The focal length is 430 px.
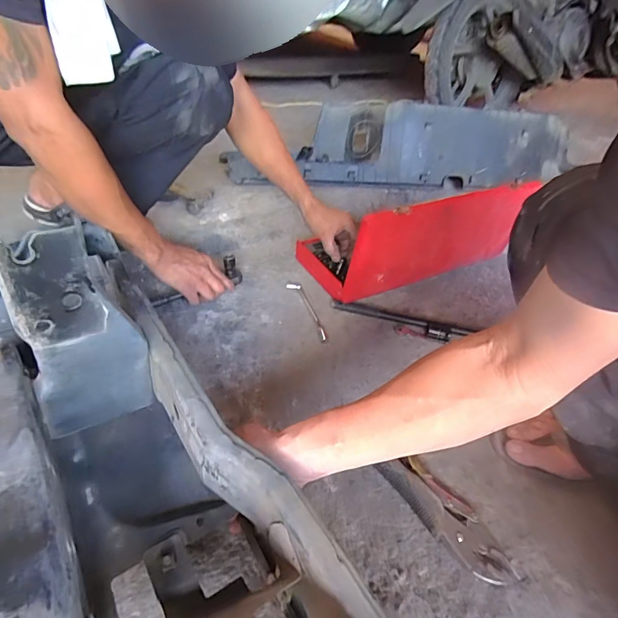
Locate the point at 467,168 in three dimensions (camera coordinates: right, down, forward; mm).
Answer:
(459, -406, 1229)

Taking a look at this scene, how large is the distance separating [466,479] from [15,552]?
19.41 inches

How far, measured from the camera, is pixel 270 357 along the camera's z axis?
70.0 centimetres

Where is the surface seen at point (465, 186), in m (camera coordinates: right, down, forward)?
(0.456, -0.359, 1.241)

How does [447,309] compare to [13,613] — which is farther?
[447,309]

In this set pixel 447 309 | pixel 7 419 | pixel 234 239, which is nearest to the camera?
pixel 7 419

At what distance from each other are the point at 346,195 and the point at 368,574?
0.91 m

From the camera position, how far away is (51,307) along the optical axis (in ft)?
1.30

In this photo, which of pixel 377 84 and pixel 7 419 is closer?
pixel 7 419

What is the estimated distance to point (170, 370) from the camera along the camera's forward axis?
481 millimetres

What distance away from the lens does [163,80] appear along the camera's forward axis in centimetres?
61.7

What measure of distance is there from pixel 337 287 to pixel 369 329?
4.06 inches

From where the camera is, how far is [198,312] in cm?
77.0

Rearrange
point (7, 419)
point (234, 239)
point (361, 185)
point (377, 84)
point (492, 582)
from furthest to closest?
1. point (377, 84)
2. point (361, 185)
3. point (234, 239)
4. point (492, 582)
5. point (7, 419)

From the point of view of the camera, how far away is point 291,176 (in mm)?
842

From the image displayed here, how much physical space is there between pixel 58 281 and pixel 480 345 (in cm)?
38.5

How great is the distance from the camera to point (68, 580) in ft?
1.01

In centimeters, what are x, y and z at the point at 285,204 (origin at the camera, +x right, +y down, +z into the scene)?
(-5.7, -25.8, 105.0)

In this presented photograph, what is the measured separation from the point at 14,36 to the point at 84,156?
0.455 ft

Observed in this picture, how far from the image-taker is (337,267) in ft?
2.80

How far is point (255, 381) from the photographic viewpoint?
661mm

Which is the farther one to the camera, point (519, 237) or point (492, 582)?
point (492, 582)

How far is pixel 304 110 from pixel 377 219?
127.7 centimetres
